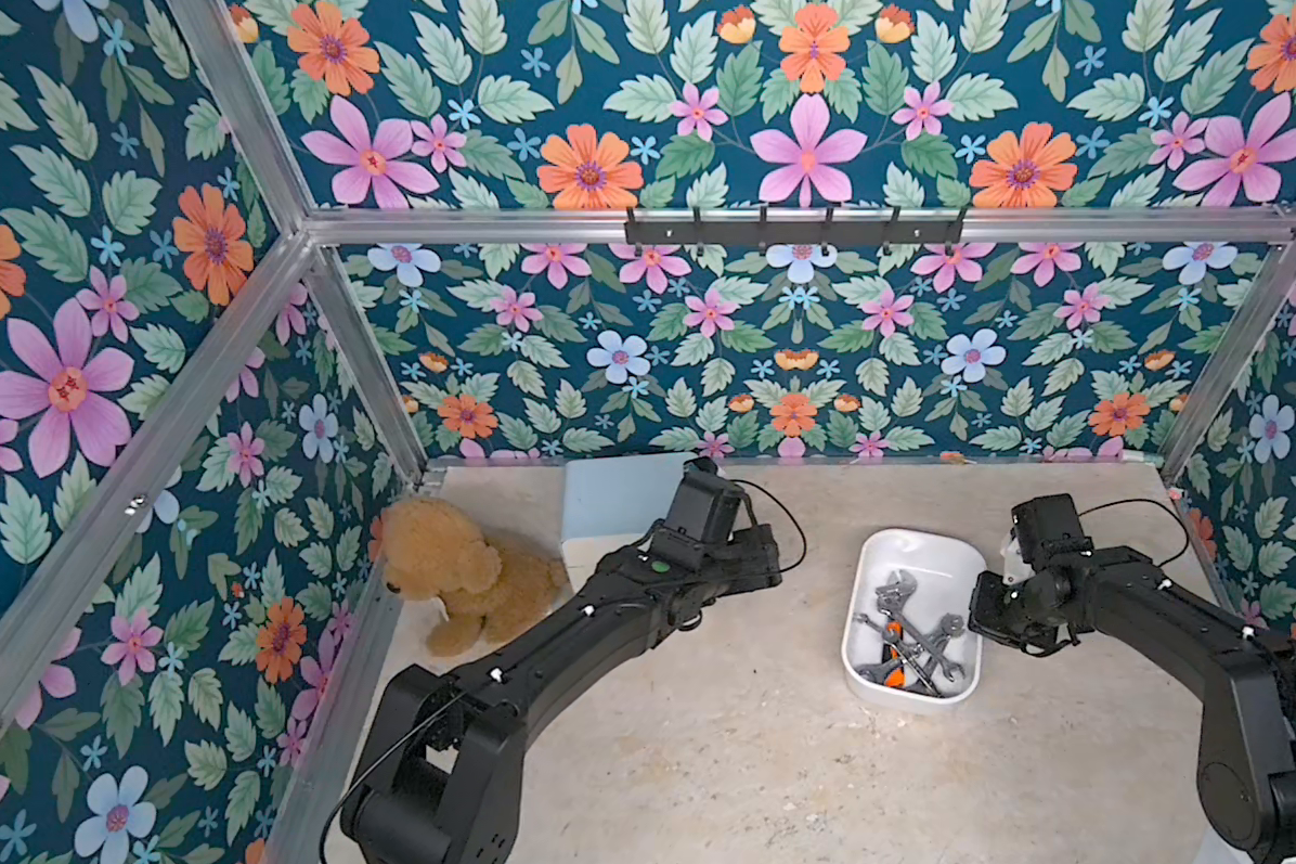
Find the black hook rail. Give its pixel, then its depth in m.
(697, 233), 0.948 m
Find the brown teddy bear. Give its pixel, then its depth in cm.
(424, 547), 89.7 cm
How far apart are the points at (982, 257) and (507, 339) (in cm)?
64.1
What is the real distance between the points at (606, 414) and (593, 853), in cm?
62.8
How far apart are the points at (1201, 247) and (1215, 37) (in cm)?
25.1
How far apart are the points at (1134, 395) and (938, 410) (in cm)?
28.7
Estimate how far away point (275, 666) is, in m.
0.942
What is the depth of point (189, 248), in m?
0.796
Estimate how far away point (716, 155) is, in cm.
90.5
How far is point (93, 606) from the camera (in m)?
0.689
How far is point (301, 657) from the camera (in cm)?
99.3
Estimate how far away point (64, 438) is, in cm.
66.0
